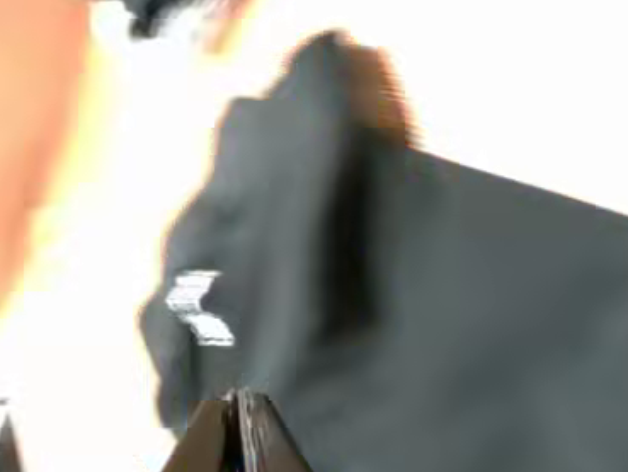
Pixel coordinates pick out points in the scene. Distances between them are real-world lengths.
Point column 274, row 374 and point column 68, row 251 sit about 0.377 m from each other.
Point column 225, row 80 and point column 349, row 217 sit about 0.165 m from each other.
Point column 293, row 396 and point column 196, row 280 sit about 0.089 m from each other.
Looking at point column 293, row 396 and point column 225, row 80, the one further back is point column 225, row 80.
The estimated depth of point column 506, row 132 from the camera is 0.188 m.
